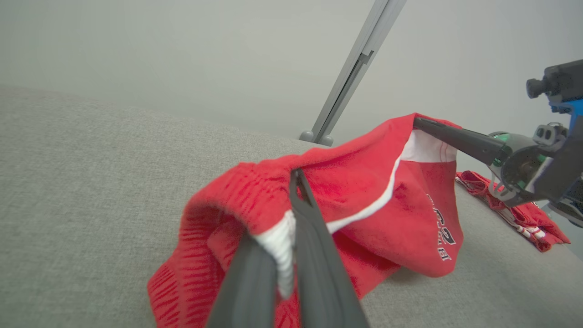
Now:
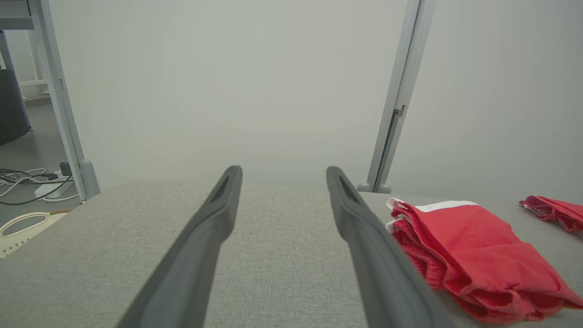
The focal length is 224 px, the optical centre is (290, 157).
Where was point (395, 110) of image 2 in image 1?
[361, 55]
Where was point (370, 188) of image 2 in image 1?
[313, 138]
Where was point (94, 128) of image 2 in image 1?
out of view
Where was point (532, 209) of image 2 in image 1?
[463, 183]
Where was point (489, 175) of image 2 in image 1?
hidden
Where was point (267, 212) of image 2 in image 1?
[192, 161]
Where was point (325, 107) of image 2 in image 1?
[285, 28]
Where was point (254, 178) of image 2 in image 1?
[177, 105]
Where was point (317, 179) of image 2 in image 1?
[258, 119]
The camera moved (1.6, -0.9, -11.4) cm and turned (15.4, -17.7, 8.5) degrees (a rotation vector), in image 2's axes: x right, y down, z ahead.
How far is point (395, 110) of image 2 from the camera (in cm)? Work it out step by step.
Match in image 1: (361, 55)
Lens distortion: small
Corrected for the turn = (361, 55) rotated by (-15.4, 17.7, -8.5) degrees = (423, 97)
Disparity in x = 423 − 395 = 28 px
Pixels from centre = 423 − 290 = 133 px
Depth = (focal length × move right − pixels from centre × move ahead) / disparity = (224 × 1.6 − 133 × (-11.4)) / 28 = (358.4 − (-1516.2)) / 28 = 1874.6 / 28 = 67.0 cm
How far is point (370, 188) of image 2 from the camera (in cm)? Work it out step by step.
Match in image 1: (313, 138)
Lens distortion: small
Corrected for the turn = (313, 138) rotated by (-15.4, 17.7, -8.5) degrees = (390, 191)
Disparity in x = 390 − 370 = 20 px
Pixels from centre = 390 − 290 = 100 px
Depth = (focal length × move right − pixels from centre × move ahead) / disparity = (224 × 1.6 − 100 × (-11.4)) / 20 = (358.4 − (-1140)) / 20 = 1498.4 / 20 = 74.9 cm
